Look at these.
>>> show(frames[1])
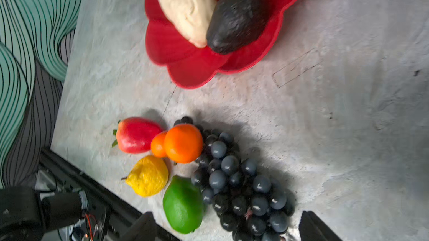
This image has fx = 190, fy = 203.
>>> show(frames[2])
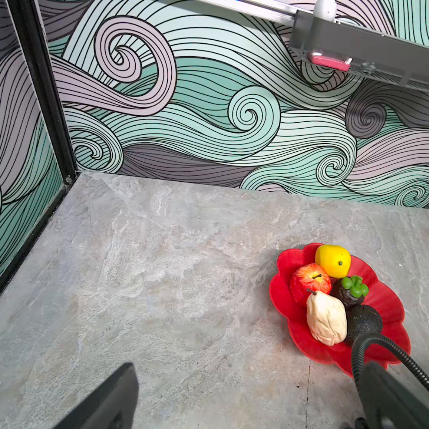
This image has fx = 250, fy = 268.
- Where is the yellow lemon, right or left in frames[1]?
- Left.
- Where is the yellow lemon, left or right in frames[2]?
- Right.
